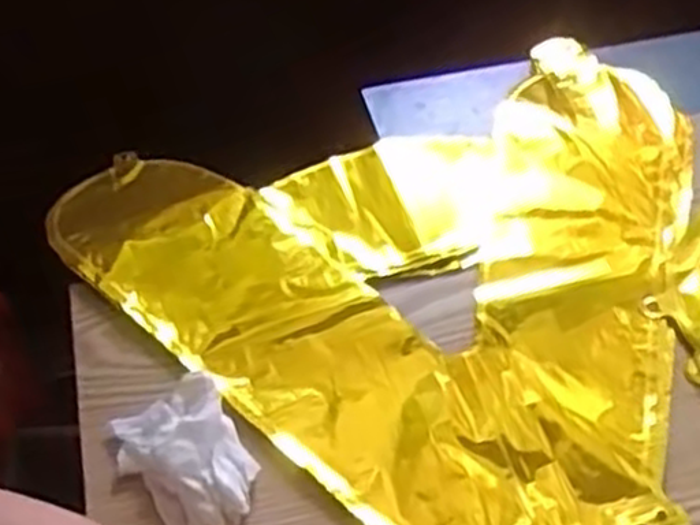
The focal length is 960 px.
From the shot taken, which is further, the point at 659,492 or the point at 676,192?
the point at 676,192

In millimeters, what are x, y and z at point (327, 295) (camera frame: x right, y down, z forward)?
(-13, 19, 548)

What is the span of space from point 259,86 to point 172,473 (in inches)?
30.38

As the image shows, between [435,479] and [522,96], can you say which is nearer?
[435,479]

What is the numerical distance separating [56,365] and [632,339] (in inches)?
31.18

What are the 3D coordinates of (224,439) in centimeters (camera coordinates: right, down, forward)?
(-6.3, 8.8, 48.1)

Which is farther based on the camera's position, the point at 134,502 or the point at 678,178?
the point at 678,178

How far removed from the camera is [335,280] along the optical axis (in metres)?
0.56

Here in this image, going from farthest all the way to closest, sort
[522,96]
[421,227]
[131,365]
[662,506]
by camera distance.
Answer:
[522,96]
[421,227]
[131,365]
[662,506]

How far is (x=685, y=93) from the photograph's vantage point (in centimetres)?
77.7

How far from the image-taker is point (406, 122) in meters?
0.68

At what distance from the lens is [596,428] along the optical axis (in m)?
0.49

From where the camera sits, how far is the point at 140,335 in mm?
538

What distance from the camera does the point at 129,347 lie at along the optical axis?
531 millimetres

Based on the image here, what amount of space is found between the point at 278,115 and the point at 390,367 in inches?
29.11

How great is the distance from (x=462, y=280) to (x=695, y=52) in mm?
344

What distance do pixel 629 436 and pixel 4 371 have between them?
2.674ft

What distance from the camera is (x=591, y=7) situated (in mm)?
1259

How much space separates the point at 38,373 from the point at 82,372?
2.073 ft

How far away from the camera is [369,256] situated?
0.56 meters

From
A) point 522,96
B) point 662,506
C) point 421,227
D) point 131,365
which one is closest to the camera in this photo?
point 662,506

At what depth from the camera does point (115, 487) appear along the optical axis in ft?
1.55

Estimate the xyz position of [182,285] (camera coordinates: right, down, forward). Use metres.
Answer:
(-0.099, 0.013, 0.567)
